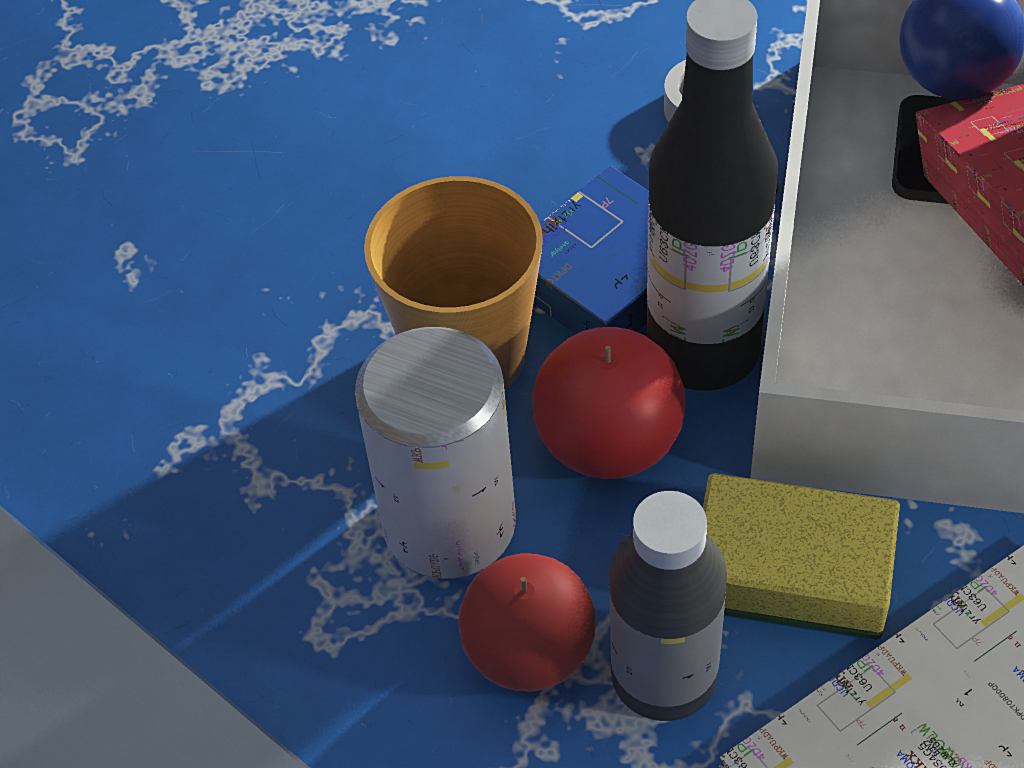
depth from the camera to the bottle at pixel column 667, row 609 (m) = 0.756
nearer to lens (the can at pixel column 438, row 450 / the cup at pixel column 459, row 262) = can
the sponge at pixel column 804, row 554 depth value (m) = 0.844
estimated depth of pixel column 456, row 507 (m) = 0.830
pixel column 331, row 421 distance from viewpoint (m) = 0.944
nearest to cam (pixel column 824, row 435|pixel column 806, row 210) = pixel column 824, row 435
